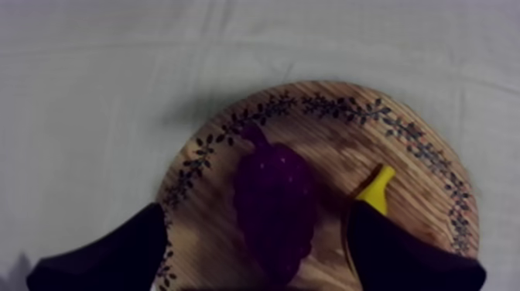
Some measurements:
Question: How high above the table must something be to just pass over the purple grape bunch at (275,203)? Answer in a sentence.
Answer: Its top is 5 centimetres up.

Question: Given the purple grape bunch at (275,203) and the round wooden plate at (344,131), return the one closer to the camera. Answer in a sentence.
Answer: The closer one is the purple grape bunch.

